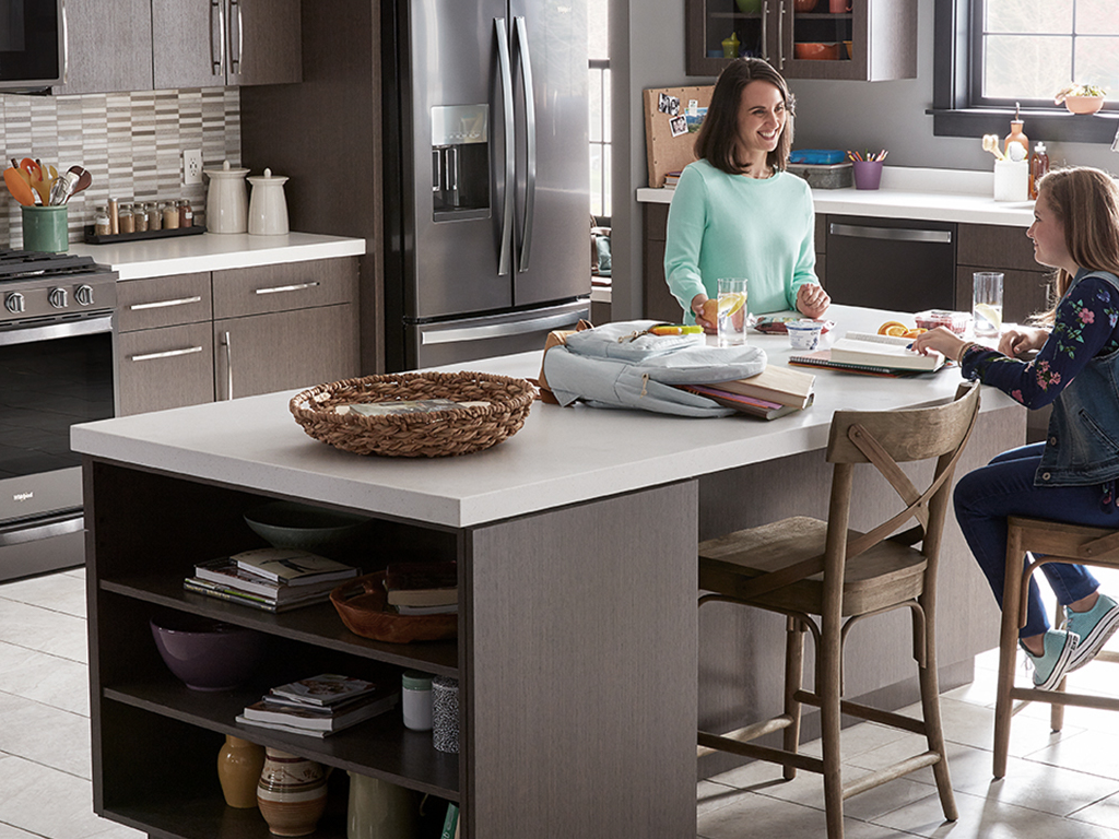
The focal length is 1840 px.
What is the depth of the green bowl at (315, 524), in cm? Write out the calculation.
Endpoints: (243, 515), (360, 539)
True span ≈ 20.3 cm
Span in pixels = √((360 − 243)² + (539 − 515)²) = 119 px
Distance from the camera = focal length × true span ÷ span in pixels = 1840 × 20.3 ÷ 119 = 313.9 cm
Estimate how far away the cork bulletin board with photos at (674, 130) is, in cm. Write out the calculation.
Endpoints: (662, 87), (662, 186)
True span ≈ 38.0 cm
Span in pixels = 186 − 87 = 99 px
Distance from the camera = focal length × true span ÷ span in pixels = 1840 × 38.0 ÷ 99 = 706.3 cm
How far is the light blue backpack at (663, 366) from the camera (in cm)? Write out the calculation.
Endpoints: (545, 351), (763, 370)
True span ≈ 37.7 cm
Span in pixels = √((763 − 545)² + (370 − 351)²) = 219 px
Distance from the camera = focal length × true span ÷ span in pixels = 1840 × 37.7 ÷ 219 = 316.7 cm
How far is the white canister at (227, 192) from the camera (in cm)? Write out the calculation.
Endpoints: (228, 160), (227, 234)
True span ≈ 24.8 cm
Span in pixels = √((228 − 227)² + (234 − 160)²) = 74 px
Distance from the camera = focal length × true span ÷ span in pixels = 1840 × 24.8 ÷ 74 = 616.6 cm
